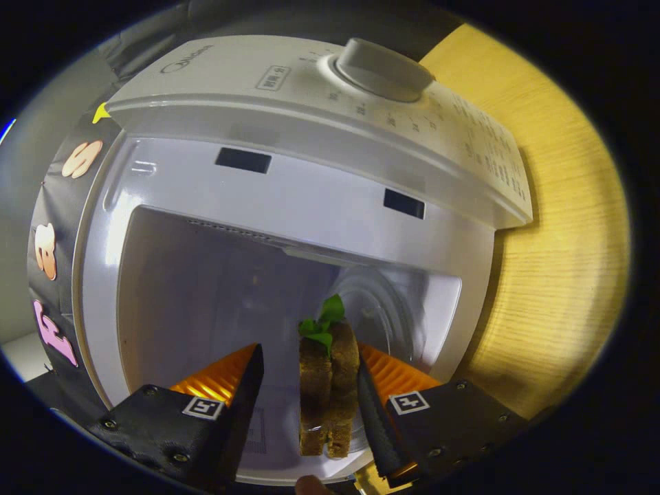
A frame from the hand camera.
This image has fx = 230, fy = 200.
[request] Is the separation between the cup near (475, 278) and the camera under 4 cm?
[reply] no cup in view
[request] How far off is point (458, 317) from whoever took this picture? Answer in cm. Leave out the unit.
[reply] 11.6
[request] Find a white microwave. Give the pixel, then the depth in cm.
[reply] (297, 185), 9.0 cm
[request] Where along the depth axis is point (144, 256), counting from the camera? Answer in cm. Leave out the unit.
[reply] 8.5
